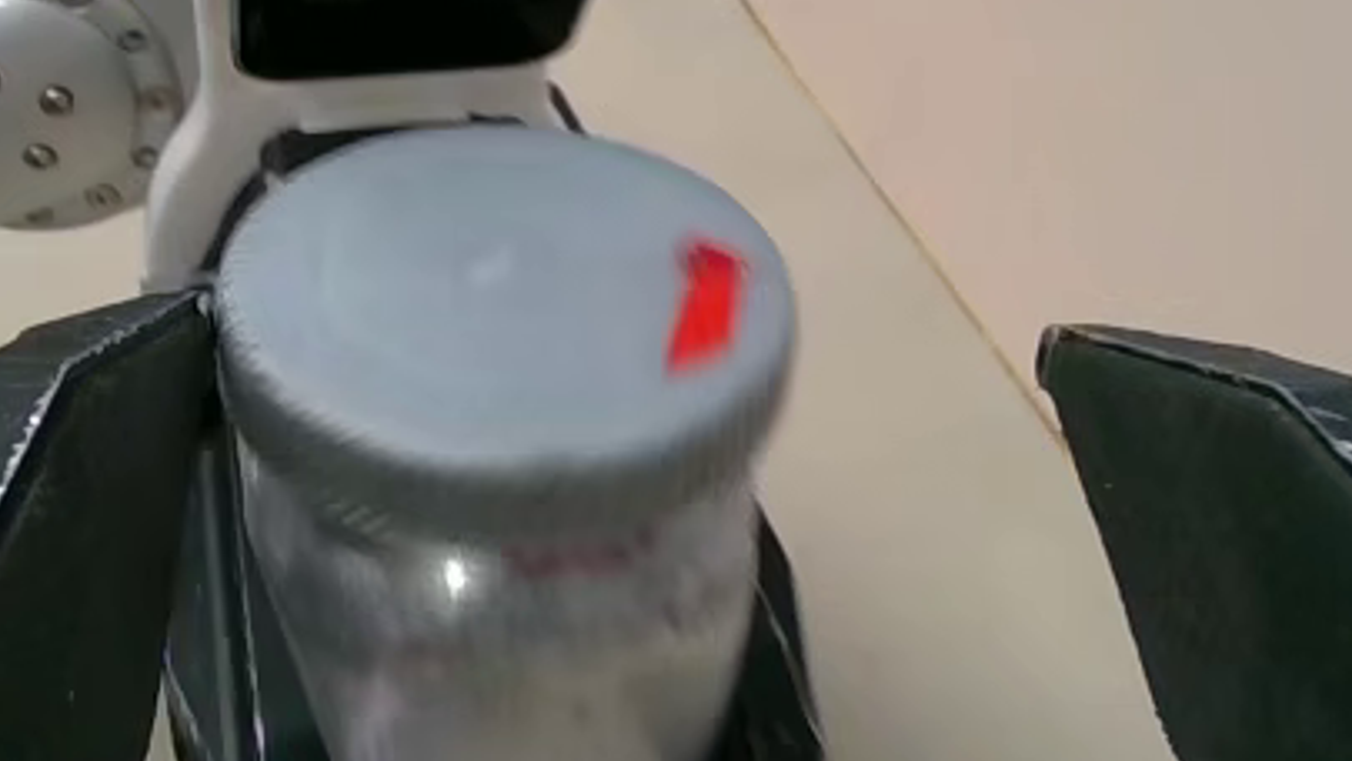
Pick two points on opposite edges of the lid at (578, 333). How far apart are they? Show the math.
Physical size ≈ 4.2 cm
Edges: (221, 333), (792, 333)
Apparent size = 792 − 221 = 571 px
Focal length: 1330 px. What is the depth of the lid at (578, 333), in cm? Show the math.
Distance from the camera = focal length × physical size / apparent size = 1330 × 4.2 / 571 = 9.8 cm
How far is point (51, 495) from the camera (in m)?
0.068
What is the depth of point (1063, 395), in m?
0.099
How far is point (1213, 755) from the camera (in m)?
0.081
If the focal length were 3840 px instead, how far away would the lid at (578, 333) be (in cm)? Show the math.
Distance from the camera = focal length × physical size / apparent size = 3840 × 4.2 / 571 = 28.2 cm
